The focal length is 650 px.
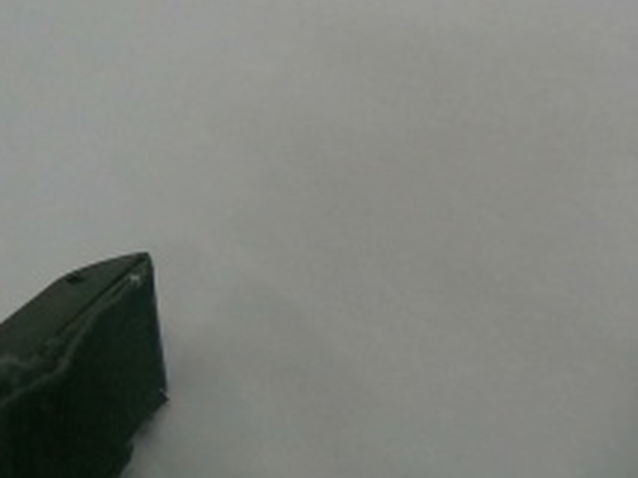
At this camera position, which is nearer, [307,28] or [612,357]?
[612,357]

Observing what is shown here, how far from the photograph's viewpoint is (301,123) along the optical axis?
12.4 centimetres

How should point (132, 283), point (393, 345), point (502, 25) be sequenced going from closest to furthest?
1. point (132, 283)
2. point (393, 345)
3. point (502, 25)

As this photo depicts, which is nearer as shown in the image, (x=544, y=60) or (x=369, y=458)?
(x=369, y=458)

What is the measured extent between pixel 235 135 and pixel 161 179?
16 millimetres

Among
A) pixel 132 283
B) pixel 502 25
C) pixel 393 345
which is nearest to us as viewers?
pixel 132 283

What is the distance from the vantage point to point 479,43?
12.9 cm

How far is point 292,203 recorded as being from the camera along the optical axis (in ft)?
0.38

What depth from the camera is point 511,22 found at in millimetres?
131

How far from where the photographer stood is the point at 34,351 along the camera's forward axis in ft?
0.21

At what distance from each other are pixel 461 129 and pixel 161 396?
0.07 metres

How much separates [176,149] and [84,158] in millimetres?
17

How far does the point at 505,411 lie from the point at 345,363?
2.7 cm

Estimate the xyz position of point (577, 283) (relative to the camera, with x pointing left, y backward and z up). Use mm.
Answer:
(-44, -104, -8)

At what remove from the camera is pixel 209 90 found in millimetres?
131

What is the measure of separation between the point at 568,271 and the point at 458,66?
0.156 ft

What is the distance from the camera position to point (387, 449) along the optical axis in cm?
9.7

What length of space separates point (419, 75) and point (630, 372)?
2.68 inches

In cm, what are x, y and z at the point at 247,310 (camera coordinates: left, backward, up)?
(1.2, -11.1, -1.2)

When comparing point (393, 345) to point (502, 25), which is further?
point (502, 25)

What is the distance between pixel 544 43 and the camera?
5.02 inches

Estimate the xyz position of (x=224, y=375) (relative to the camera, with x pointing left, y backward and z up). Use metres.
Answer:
(0.015, -0.107, -0.022)

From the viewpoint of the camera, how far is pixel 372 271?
109 mm
